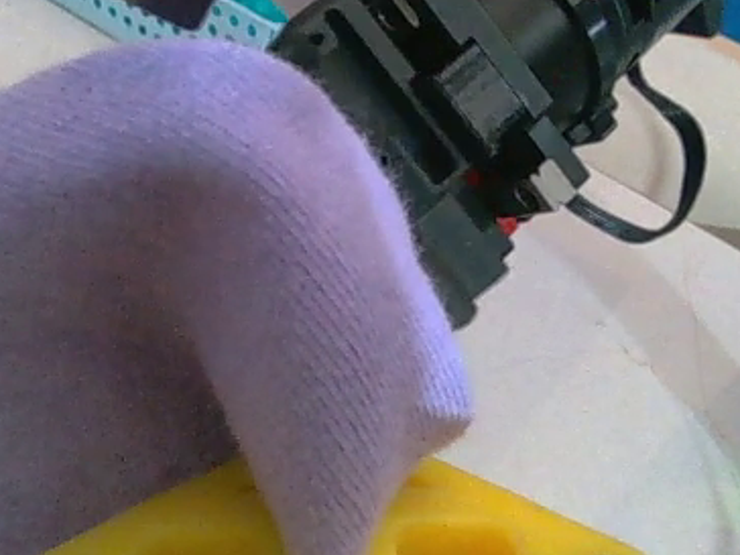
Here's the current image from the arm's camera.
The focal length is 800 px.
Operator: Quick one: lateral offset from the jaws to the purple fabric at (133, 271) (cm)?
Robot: left 1.8 cm
